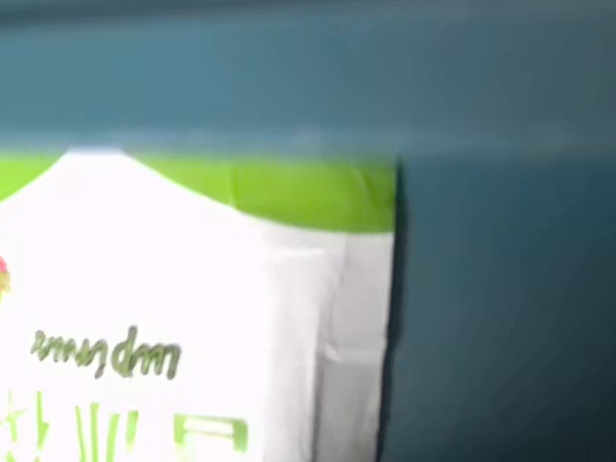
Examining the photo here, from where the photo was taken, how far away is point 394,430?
3.72 inches

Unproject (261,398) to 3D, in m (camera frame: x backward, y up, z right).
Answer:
(-0.093, -0.024, -0.007)

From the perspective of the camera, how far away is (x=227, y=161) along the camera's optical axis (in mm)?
102

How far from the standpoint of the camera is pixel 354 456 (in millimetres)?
92

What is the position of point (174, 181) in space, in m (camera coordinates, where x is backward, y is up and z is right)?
(-0.100, 0.007, -0.022)

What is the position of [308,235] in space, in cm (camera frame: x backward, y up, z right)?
(-9.4, -0.1, 0.0)

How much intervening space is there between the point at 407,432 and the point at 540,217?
3.5 centimetres

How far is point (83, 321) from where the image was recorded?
0.102 m

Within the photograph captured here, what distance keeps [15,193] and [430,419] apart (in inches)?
3.12

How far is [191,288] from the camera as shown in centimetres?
9.7

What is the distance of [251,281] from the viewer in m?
0.094

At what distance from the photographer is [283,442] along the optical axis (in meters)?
0.091

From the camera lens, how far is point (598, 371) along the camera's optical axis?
0.088 m

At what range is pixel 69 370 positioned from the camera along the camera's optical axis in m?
0.103

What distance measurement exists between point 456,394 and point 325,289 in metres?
0.025
